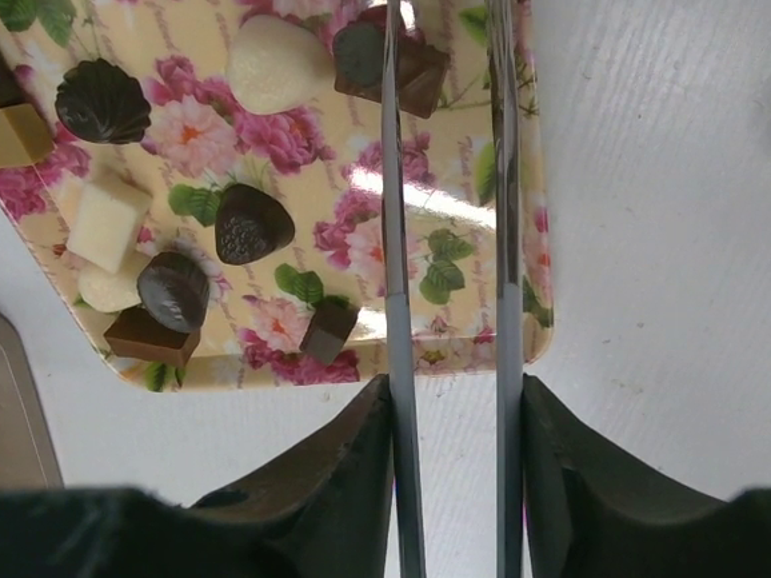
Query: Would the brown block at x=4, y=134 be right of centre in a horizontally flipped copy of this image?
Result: yes
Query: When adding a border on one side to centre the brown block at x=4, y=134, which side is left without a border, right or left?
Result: right
